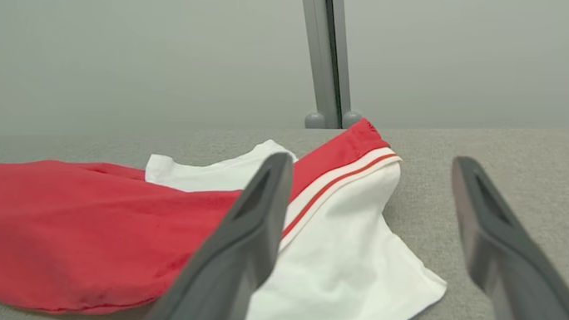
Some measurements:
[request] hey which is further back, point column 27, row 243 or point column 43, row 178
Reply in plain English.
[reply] Of point column 27, row 243 and point column 43, row 178, the more distant from the viewpoint is point column 43, row 178.
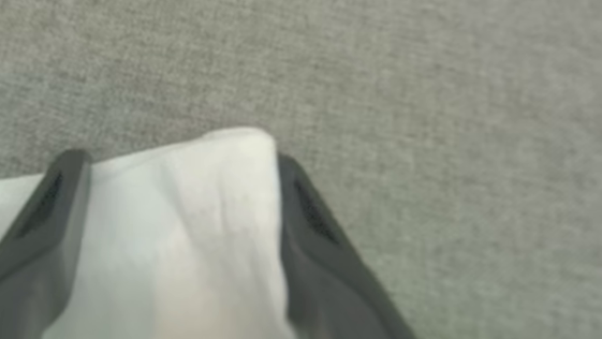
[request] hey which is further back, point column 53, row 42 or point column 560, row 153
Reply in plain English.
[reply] Of point column 53, row 42 and point column 560, row 153, the more distant from the viewpoint is point column 560, row 153.
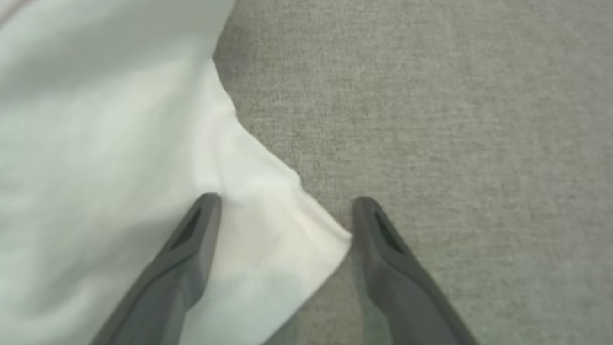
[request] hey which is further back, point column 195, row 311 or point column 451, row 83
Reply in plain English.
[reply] Of point column 195, row 311 and point column 451, row 83, the more distant from the viewpoint is point column 451, row 83.
